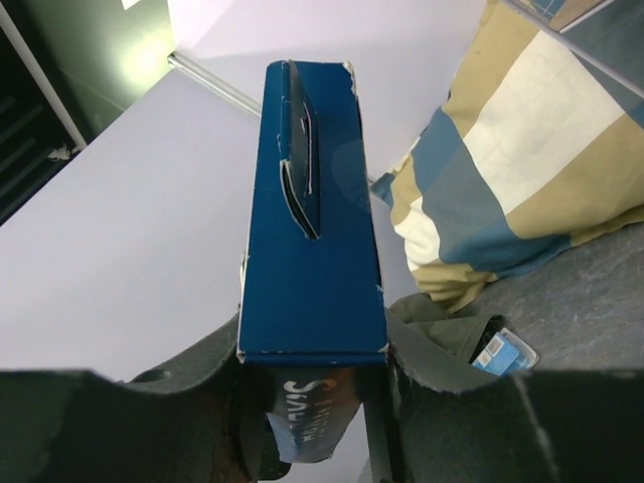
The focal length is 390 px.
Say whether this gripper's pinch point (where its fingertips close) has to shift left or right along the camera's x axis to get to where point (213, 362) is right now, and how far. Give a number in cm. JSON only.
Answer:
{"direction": "left", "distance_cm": 2.0}

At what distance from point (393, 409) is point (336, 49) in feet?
2.72

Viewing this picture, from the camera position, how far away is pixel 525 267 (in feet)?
2.05

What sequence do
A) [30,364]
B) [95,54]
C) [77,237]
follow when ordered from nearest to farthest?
[30,364] → [77,237] → [95,54]

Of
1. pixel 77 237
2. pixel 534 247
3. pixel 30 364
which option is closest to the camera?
pixel 534 247

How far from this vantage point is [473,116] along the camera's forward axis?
0.57 m

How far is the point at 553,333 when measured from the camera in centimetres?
48.3

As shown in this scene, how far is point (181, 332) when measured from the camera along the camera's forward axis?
0.86 meters

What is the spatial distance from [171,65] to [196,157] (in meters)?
0.30

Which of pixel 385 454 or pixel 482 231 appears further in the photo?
pixel 482 231

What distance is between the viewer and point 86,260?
870 millimetres

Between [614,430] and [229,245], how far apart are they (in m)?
0.94

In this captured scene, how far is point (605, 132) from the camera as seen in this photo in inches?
16.23

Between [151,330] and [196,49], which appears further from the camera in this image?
[196,49]

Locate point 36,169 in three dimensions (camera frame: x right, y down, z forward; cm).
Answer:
(-168.6, -43.4, 231.2)

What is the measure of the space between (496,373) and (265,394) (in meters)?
0.49

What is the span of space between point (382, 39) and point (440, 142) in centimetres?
22.8

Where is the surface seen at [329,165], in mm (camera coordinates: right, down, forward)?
(3, -22, 115)

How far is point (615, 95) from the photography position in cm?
39.6

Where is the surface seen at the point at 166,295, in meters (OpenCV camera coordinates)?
(-0.345, 0.118, 0.878)

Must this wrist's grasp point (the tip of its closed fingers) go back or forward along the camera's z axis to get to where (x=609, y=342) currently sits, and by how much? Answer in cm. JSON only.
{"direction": "forward", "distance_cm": 24.9}

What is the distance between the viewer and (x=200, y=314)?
2.888 feet

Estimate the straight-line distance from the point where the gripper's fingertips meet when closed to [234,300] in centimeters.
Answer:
78.8

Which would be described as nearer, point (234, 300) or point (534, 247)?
point (534, 247)

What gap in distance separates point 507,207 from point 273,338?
0.55m

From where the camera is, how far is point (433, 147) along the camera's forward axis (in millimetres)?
698

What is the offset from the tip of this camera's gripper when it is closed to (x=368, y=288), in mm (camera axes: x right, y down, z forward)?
(13, -10, -56)
